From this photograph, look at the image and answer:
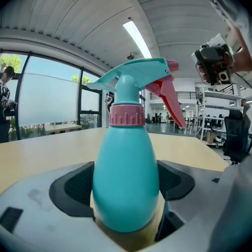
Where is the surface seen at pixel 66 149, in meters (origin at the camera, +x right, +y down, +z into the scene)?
(-0.268, 0.109, 0.276)

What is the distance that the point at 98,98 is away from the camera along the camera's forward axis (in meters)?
2.621

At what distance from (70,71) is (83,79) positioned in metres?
0.486

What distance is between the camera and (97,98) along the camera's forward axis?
8.419 feet

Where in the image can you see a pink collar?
[126,114]

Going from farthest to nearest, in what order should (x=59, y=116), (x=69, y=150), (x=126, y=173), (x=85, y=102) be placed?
(x=85, y=102) → (x=59, y=116) → (x=69, y=150) → (x=126, y=173)

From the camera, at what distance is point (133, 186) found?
49 millimetres

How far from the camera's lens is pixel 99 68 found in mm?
2081

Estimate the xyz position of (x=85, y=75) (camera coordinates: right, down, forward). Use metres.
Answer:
(-1.358, -1.685, 2.003)

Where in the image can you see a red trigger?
[168,101]

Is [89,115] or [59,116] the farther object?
[89,115]

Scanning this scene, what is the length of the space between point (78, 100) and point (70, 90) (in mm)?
384

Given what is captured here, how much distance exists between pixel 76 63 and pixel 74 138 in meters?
2.511

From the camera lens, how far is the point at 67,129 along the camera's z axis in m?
0.995

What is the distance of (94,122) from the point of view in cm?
268.2

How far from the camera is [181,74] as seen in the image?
2179 millimetres

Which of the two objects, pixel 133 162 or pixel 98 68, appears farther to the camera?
pixel 98 68

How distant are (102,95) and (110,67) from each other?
1.141m

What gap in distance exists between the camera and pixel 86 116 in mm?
2335
